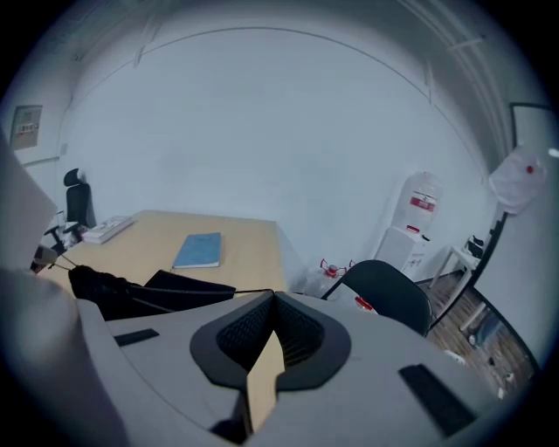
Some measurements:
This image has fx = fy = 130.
[request] Guess how far point (332, 314) is from the lens. Reply in plain English.
[reply] The camera is 6.4 centimetres from point (332, 314).
[request] At what distance from the camera does point (364, 221) appear? Reply in plain English.
[reply] It's about 88.0 centimetres away.
[request] What depth does the camera see point (335, 150) at? Reply in plain English.
[reply] Roughly 68.9 centimetres.
[request] What's the camera depth reading for point (320, 209)? Reply in plain English.
[reply] Around 82.4 centimetres.
[request] How far away from the viewer does point (207, 156) sit? Reply in plain English.
[reply] I'd estimate 66.7 centimetres.
